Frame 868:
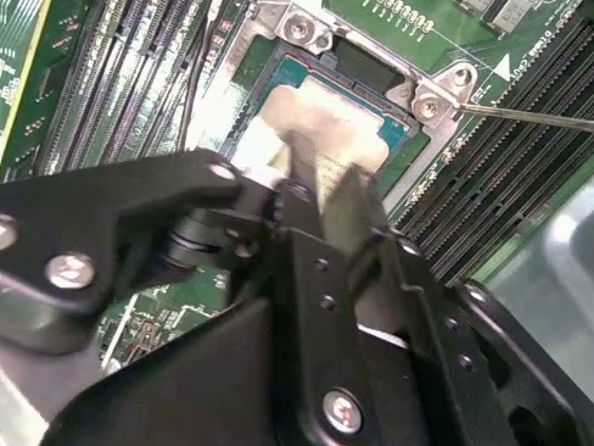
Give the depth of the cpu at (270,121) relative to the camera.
roughly 14.9 cm
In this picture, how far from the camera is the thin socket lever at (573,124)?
roughly 11.0 cm
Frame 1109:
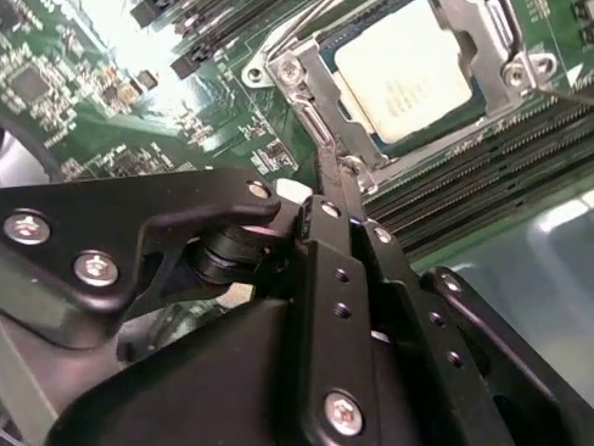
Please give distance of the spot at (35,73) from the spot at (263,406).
roughly 16.9 cm
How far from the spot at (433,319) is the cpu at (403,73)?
roughly 10.6 cm
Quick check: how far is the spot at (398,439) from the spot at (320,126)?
roughly 13.4 cm
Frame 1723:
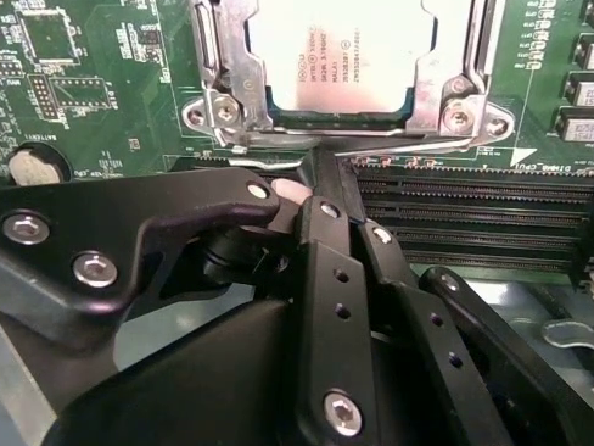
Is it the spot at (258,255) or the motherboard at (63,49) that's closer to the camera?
the spot at (258,255)
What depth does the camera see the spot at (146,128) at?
roughly 16.6 cm
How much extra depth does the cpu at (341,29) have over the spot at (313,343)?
roughly 5.4 cm
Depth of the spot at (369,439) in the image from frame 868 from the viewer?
roughly 6.2 cm
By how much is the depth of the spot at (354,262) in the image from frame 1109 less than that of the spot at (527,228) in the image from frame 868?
7.8 cm
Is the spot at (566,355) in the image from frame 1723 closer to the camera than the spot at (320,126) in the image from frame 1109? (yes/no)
yes
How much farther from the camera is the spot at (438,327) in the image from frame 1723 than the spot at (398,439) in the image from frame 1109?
2.1 cm
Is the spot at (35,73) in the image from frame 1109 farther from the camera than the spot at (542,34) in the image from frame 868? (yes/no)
yes
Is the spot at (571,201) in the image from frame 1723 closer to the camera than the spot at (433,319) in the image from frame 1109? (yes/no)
no
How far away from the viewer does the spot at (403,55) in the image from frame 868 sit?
roughly 14.5 cm
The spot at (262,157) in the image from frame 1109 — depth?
roughly 20.0 cm
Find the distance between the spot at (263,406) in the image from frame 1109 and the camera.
roughly 6.7 cm
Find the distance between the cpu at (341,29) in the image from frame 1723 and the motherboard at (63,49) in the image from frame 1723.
roughly 9.2 cm
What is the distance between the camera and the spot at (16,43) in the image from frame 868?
roughly 14.2 cm
